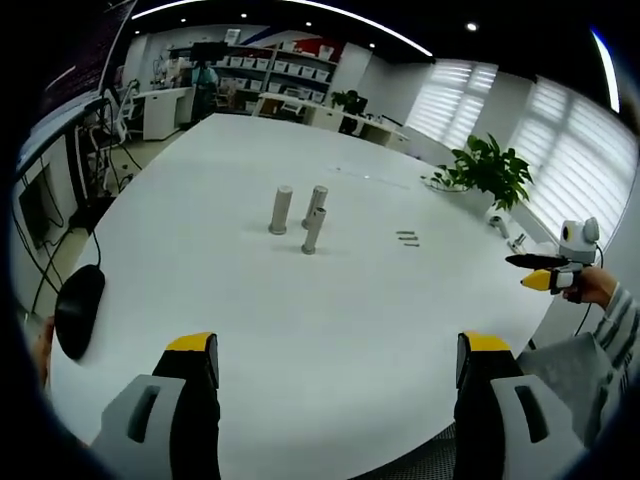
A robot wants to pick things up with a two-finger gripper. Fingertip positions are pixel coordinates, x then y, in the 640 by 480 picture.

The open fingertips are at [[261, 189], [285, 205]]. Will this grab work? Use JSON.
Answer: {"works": false, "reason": "finger_hits_object"}

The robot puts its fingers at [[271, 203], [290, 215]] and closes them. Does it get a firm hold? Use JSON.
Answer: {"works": true}

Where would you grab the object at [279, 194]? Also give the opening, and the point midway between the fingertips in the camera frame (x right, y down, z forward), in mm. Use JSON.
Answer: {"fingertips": [[265, 206], [296, 212]], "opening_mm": 41, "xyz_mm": [-70, -46, 270]}

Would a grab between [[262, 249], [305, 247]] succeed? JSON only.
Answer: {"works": false, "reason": "misses"}

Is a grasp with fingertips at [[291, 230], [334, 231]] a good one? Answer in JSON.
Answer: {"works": true}

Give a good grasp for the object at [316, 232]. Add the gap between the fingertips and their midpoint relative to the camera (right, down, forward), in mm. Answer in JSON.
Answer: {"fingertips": [[299, 226], [327, 235]], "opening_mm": 37, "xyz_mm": [-27, -17, 266]}

